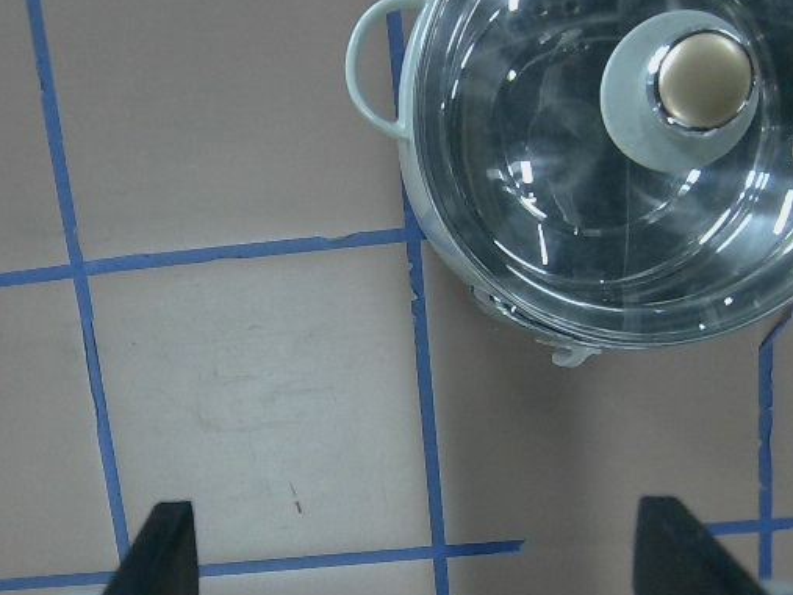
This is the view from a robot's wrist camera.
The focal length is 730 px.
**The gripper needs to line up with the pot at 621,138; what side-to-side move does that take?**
The side offset from the fingertips to the pot at 621,138 works out to 102 mm right.

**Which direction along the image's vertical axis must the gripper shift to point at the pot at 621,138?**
Pointing the TCP at the pot at 621,138 means moving it in the image up.

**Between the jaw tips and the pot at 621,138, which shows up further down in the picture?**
In the picture, the jaw tips appear further down.

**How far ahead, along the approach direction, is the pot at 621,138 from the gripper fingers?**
In the gripper's forward direction, the gap from the tips to the pot at 621,138 measures 197 mm.

